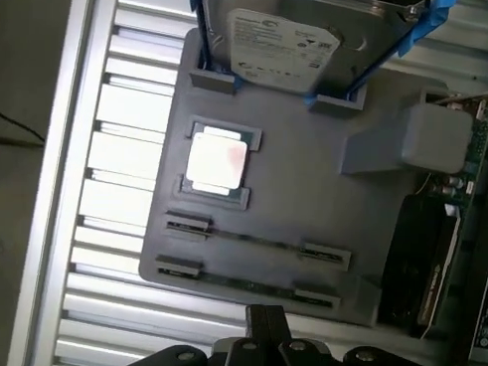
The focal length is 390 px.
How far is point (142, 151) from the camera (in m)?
0.322
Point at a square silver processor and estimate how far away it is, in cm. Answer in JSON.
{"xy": [217, 161], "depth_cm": 30.1}
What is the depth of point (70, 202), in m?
0.323
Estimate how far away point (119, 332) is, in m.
0.328
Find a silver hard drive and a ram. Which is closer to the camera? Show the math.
Silver hard drive: at (300, 39), depth ≈ 21.0 cm
Ram: at (241, 284), depth ≈ 31.5 cm
Comparison: 21.0 < 31.5
Closer to the camera: silver hard drive
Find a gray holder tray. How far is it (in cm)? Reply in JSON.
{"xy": [315, 175], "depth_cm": 31.4}
